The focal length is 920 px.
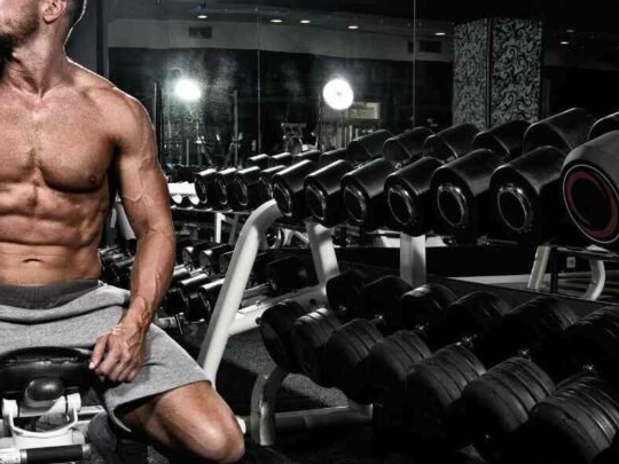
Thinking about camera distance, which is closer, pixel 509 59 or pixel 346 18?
pixel 509 59

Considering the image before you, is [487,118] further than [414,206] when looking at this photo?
Yes

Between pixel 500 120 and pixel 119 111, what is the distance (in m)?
1.93

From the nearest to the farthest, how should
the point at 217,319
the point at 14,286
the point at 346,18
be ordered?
the point at 14,286 < the point at 217,319 < the point at 346,18

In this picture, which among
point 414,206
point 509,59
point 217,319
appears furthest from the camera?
point 509,59

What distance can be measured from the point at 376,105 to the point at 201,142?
190 centimetres

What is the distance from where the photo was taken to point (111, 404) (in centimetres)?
177

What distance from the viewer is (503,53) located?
345 centimetres

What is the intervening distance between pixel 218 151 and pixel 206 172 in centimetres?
310

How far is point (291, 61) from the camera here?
19.6 feet

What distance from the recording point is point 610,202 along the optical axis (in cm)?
162

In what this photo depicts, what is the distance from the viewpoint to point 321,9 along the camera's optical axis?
5.96m

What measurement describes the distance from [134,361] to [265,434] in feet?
4.17

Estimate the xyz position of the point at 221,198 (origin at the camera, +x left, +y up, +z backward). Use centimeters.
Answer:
(33, 12, -346)

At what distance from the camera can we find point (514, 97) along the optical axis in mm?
3409

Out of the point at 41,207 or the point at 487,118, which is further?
the point at 487,118

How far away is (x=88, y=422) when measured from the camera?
6.64ft

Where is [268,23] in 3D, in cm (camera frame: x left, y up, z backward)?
(26, 135, -597)

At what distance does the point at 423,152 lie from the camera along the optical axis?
2624 mm

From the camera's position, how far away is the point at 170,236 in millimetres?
1912

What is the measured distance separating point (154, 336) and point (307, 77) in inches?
161

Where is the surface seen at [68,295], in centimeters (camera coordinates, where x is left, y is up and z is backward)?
(50, -13, -189)

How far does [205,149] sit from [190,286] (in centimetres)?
355
